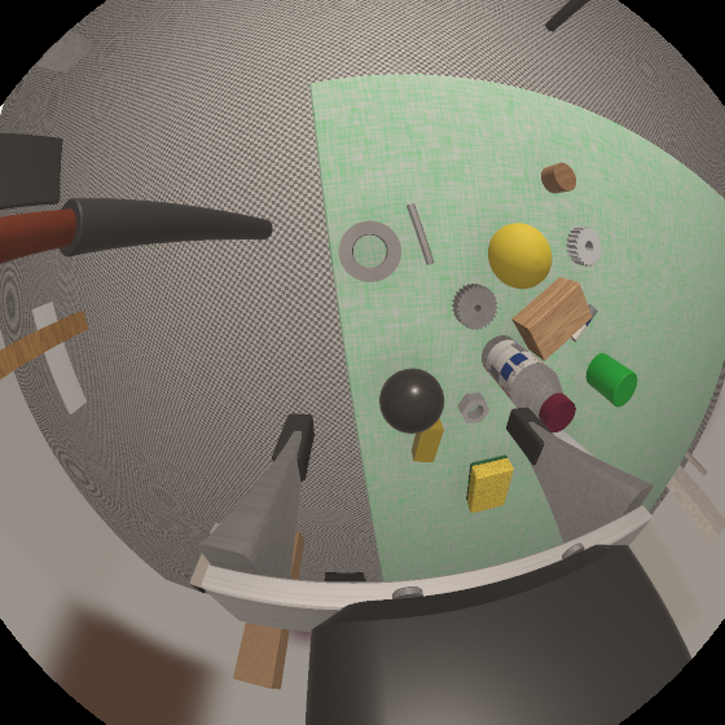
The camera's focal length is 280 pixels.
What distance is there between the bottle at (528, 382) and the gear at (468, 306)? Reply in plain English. Around 9.5 centimeters, point to point.
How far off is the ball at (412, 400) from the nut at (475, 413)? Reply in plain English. That's roughly 12.0 centimeters.
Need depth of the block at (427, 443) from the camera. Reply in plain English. The depth is 31.4 centimeters.
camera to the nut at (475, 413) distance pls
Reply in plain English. The depth is 31.3 centimeters.
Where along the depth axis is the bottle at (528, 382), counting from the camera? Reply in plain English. 20.1 centimeters, roughly.
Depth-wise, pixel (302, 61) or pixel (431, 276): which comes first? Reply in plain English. Pixel (431, 276) is closer.
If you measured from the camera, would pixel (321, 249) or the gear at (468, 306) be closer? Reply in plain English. The gear at (468, 306), it seems.
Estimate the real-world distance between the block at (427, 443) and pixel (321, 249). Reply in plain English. The distance is about 94.2 centimeters.
